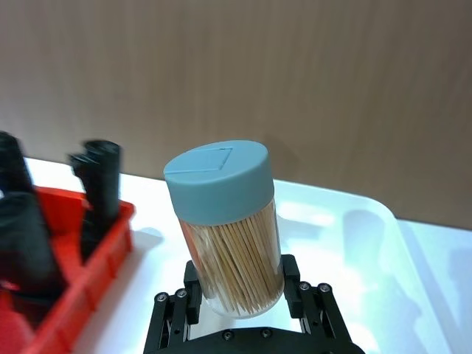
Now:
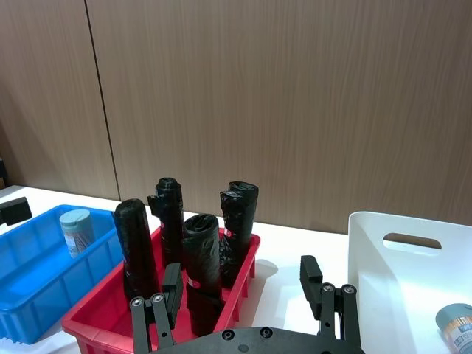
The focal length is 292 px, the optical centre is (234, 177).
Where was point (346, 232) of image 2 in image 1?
hidden
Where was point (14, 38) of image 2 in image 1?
out of view
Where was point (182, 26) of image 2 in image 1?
out of view
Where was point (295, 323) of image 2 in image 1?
hidden
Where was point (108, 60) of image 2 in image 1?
out of view
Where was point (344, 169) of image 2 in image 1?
[248, 124]
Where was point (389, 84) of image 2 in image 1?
[300, 22]
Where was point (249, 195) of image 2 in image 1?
[108, 160]
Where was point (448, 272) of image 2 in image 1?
[338, 243]
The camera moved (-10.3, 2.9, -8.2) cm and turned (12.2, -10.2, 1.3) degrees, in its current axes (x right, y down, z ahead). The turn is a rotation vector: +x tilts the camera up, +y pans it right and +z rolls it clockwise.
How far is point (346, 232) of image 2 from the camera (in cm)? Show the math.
Same point in image 1: hidden, so can't triangulate
Depth by eye ≈ 60.7 cm
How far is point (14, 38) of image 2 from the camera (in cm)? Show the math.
Same point in image 1: out of view, so can't triangulate
Depth by eye ≈ 68.3 cm
